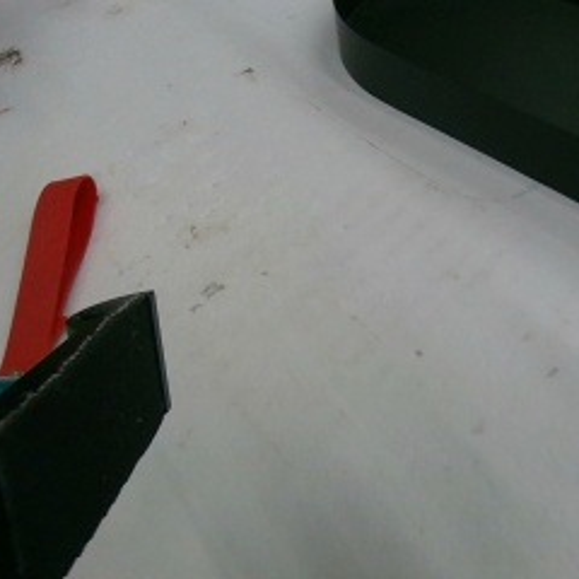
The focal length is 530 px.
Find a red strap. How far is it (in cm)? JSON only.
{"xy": [63, 213], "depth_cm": 21.6}
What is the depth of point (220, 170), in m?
0.244
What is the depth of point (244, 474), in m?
0.163
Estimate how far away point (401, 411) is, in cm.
17.1
